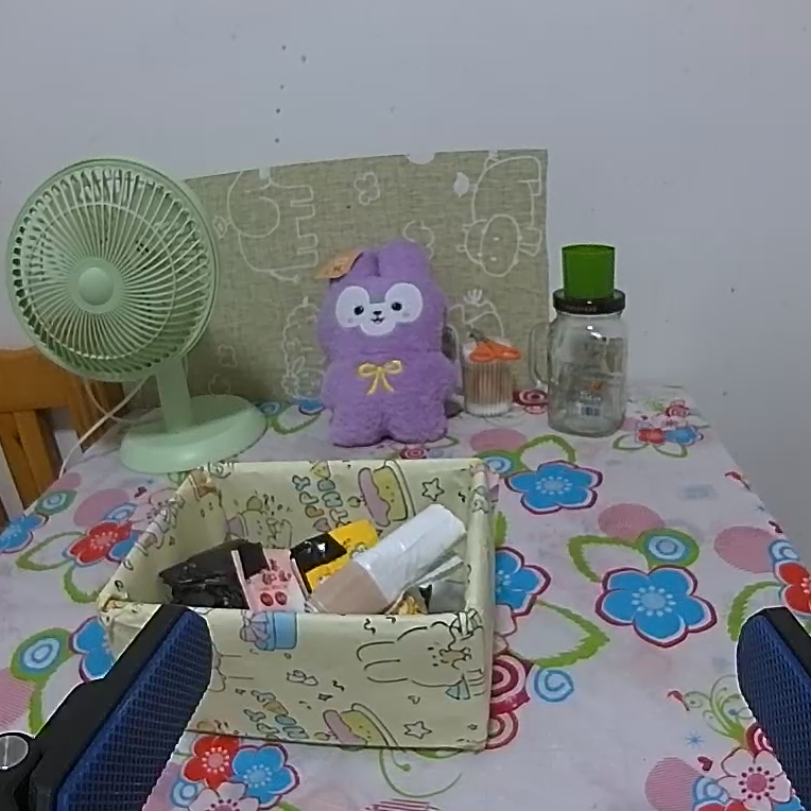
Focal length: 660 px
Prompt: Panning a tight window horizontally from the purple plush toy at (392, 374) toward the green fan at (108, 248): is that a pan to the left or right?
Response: left

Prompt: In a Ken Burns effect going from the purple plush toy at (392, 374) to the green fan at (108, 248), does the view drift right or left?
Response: left

